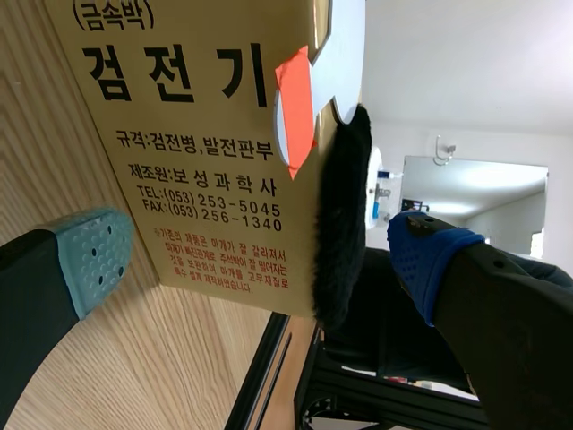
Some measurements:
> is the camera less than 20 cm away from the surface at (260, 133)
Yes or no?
yes
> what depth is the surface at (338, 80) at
13.3 cm
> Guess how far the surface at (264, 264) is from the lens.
16.7 cm
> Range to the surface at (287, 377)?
56.7 cm
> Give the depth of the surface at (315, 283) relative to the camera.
15.8 cm
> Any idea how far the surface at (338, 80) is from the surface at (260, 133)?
3.7 cm
